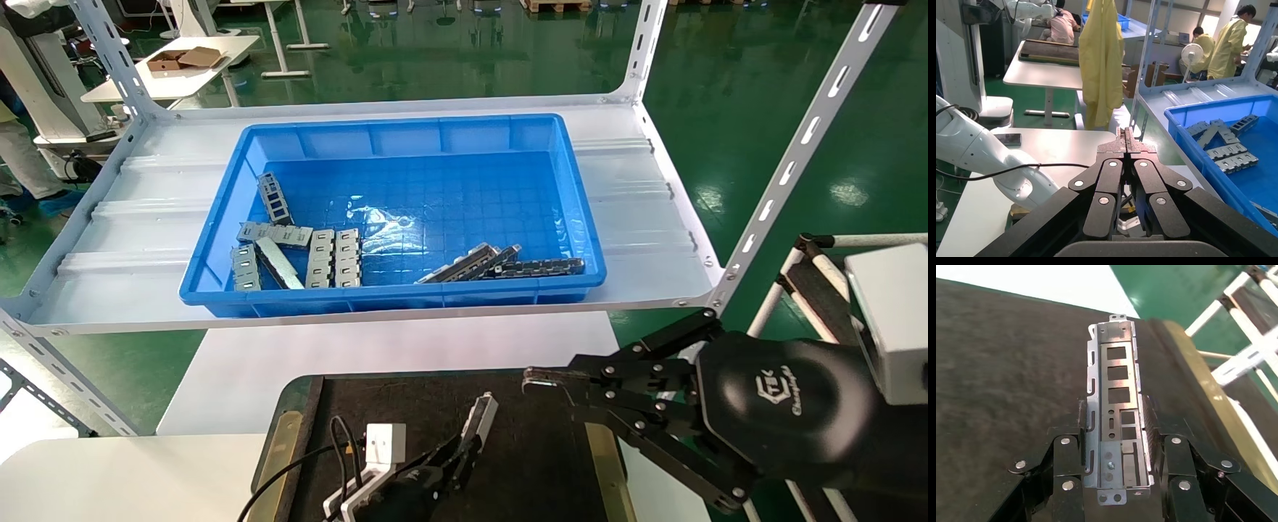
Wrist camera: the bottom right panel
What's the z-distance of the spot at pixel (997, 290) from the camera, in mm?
About 266 mm
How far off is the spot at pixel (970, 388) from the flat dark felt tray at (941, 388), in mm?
About 18 mm
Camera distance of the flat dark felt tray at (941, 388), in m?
About 0.183 m
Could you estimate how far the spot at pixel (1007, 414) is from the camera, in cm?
About 19.8 cm
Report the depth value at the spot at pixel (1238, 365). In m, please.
About 0.497 m
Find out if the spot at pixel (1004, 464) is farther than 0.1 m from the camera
Yes
